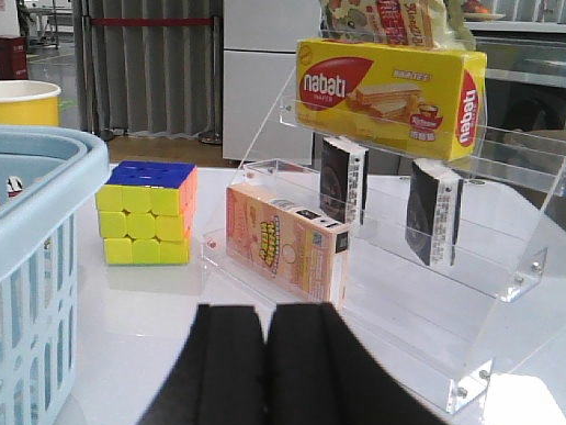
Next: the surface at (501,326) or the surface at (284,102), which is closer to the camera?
The surface at (501,326).
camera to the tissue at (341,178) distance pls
Around 49.7 cm.
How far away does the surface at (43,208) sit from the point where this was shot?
Around 24.0 cm.
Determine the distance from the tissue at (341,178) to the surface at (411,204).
Around 7.2 cm.
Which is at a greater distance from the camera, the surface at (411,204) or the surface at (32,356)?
The surface at (411,204).
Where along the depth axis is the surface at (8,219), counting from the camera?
Around 21.6 cm.
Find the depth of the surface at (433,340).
Around 48.0 cm.
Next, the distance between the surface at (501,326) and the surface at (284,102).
Around 31.5 cm.
